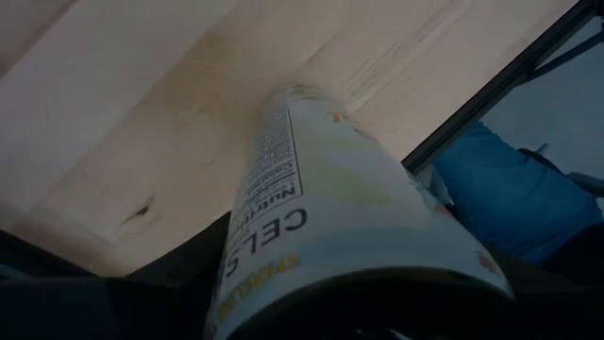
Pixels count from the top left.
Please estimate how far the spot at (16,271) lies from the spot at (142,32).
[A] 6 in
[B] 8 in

A

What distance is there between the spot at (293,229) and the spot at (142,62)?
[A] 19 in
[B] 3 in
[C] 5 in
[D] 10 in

C

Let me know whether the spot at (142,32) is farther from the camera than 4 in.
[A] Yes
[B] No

A

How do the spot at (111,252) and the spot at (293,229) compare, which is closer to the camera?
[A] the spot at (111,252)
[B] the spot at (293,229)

B

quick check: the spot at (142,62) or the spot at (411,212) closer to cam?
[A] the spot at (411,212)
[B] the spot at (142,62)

A

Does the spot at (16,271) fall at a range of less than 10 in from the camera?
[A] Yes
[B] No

A

